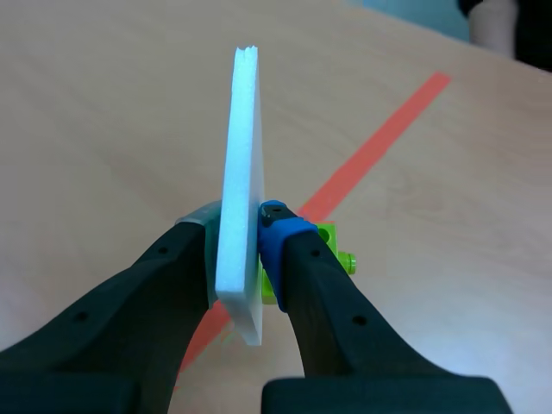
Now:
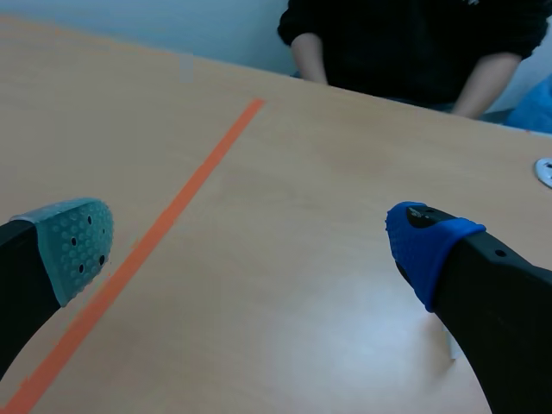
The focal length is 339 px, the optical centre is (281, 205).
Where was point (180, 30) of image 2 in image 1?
out of view
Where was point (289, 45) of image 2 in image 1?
[466, 12]
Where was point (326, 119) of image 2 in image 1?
out of view
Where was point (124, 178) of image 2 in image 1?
hidden
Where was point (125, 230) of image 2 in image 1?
hidden
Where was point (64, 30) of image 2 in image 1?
out of view
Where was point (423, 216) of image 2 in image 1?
on the gripper
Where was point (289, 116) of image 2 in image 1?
[490, 106]
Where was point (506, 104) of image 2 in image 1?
out of view
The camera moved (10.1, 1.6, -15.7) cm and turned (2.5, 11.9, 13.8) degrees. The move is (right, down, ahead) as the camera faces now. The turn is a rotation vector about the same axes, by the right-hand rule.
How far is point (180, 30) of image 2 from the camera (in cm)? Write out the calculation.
Same point in image 1: out of view, so can't triangulate
Depth ≈ 103.2 cm
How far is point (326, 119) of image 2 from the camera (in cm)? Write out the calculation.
Same point in image 1: out of view, so can't triangulate
Depth ≈ 54.7 cm
